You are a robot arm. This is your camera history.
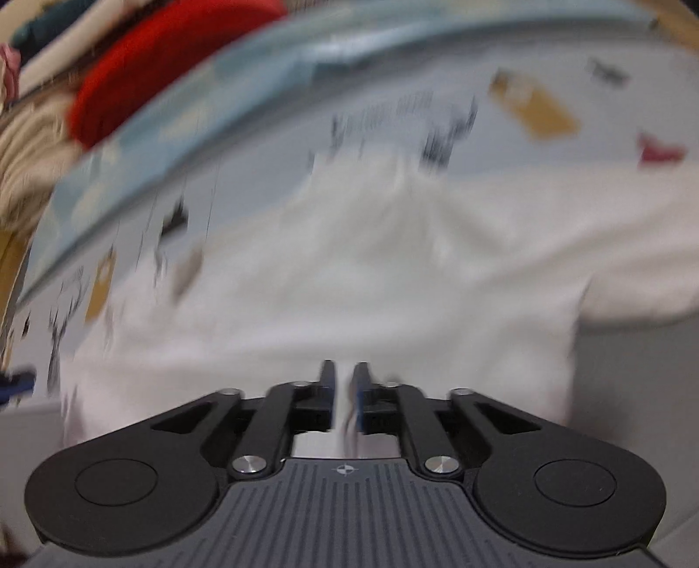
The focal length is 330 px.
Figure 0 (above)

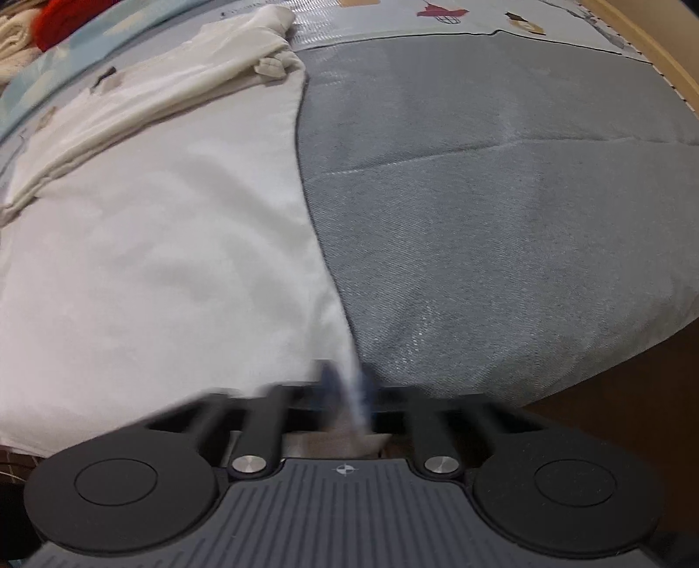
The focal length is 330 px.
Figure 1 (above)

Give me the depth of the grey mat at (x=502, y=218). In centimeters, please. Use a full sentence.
The range from the camera to the grey mat at (x=502, y=218) is 19.9 cm.
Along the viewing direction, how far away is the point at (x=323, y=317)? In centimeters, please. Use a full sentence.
The point at (x=323, y=317) sits 18.1 cm from the camera.
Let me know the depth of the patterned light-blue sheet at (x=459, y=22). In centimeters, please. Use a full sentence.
From the lens, the patterned light-blue sheet at (x=459, y=22) is about 30.6 cm away.
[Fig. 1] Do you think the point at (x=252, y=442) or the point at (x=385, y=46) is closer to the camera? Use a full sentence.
Depth-wise, of the point at (x=252, y=442) and the point at (x=385, y=46), the nearer is the point at (x=252, y=442).
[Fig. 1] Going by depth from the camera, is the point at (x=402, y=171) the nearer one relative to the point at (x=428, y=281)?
No
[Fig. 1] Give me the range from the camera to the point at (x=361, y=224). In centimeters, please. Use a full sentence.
From the lens, the point at (x=361, y=224) is about 20.7 cm away.
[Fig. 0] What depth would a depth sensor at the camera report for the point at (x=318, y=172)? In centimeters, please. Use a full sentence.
The distance between the lens and the point at (x=318, y=172) is 31.6 cm.
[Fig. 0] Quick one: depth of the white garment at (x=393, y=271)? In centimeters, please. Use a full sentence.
Looking through the camera, the white garment at (x=393, y=271) is about 23.4 cm away.
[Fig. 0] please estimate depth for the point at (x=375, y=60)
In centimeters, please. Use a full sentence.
The camera sees the point at (x=375, y=60) at a depth of 40.3 cm.
